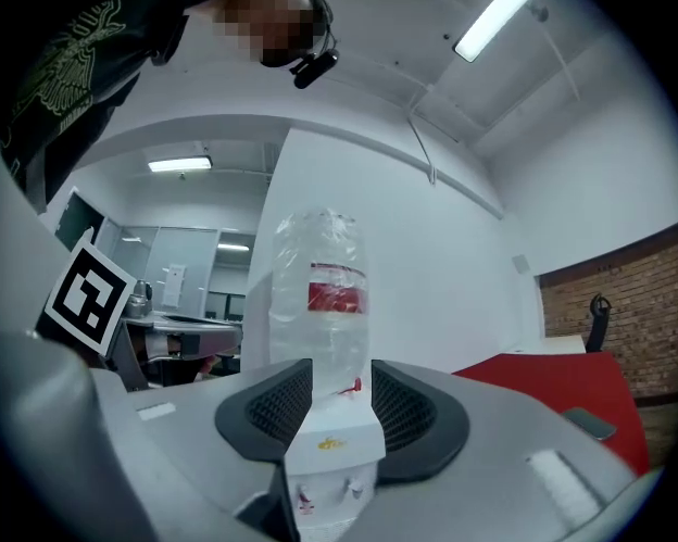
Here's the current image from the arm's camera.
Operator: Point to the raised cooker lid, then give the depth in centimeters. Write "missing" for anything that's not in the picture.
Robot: missing
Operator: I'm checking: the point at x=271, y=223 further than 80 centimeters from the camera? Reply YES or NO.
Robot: NO
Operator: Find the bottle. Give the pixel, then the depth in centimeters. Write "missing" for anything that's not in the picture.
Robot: x=319, y=323, 30.6 centimeters
